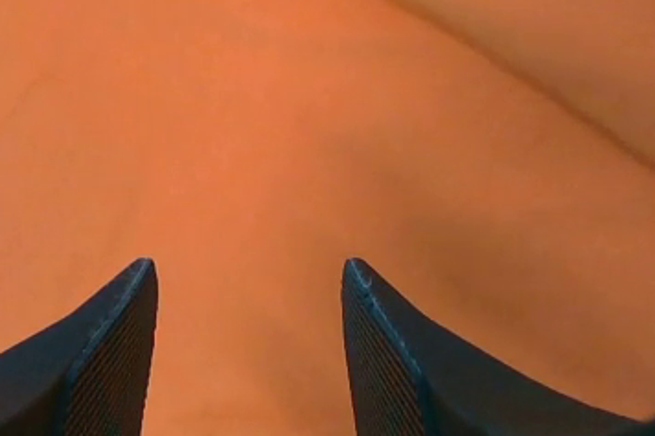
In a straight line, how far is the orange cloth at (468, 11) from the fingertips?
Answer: From the fingertips, the distance to the orange cloth comes to 9.3 centimetres.
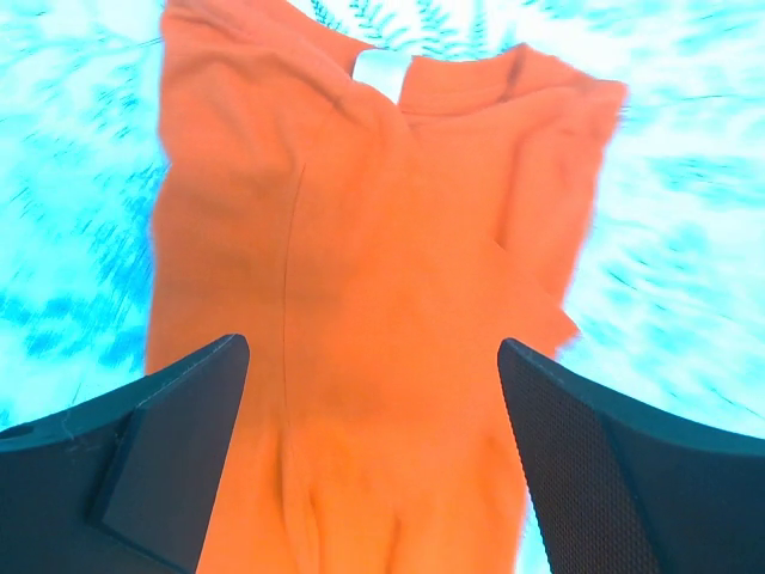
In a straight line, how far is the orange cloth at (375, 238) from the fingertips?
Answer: From the fingertips, the distance to the orange cloth comes to 12.3 centimetres.
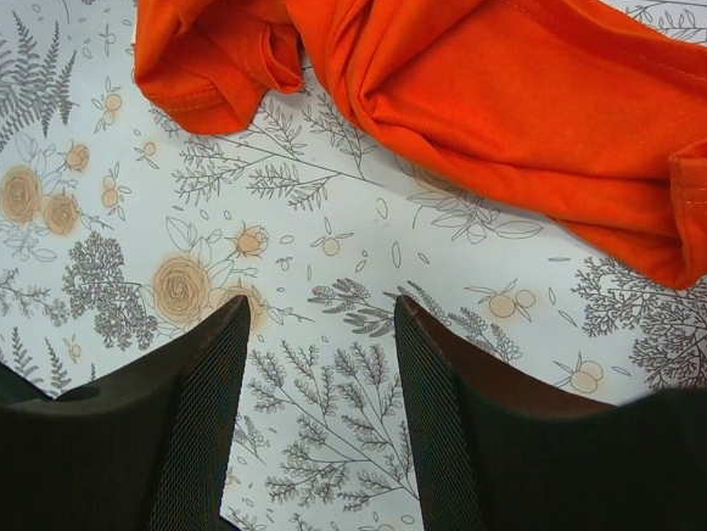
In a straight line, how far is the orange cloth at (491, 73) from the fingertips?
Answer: From the fingertips, the distance to the orange cloth comes to 13.9 centimetres.
